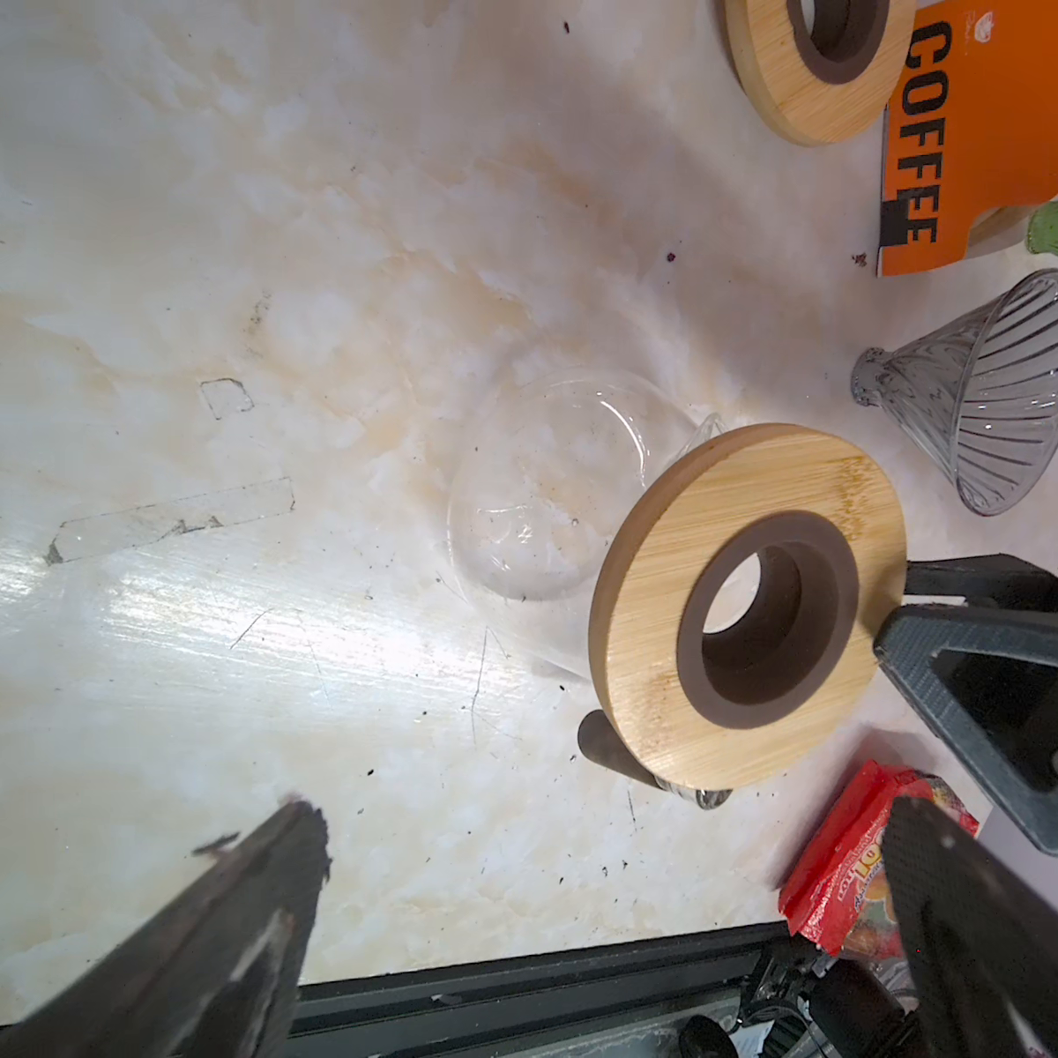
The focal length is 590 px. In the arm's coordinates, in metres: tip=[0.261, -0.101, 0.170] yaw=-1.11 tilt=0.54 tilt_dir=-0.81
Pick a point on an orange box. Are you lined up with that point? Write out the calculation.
Orange box: at (1026, 120)
Going straight down, the gripper lands at: (380, 526)
Offset right in the image ≈ 0.265 m
Offset up in the image ≈ 0.147 m
Image right, in the arm's axes = (cos(yaw), sin(yaw)) = (cos(-1.11), sin(-1.11)) = (0.445, -0.896)
Image up, in the arm's axes = (-sin(yaw), cos(yaw)) = (0.896, 0.445)
Move = offset right × image right + offset up × image up = 0.265 × (0.445, -0.896) + 0.147 × (0.896, 0.445) = (0.250, -0.172) m
Target = tip + move = (0.261, -0.101) + (0.250, -0.172) = (0.511, -0.273) m
Distance to move = √(0.250² + (-0.172)²) = 0.303 m
Lined up (within 0.02 m)? 0.303 ≥ 0.02, so no
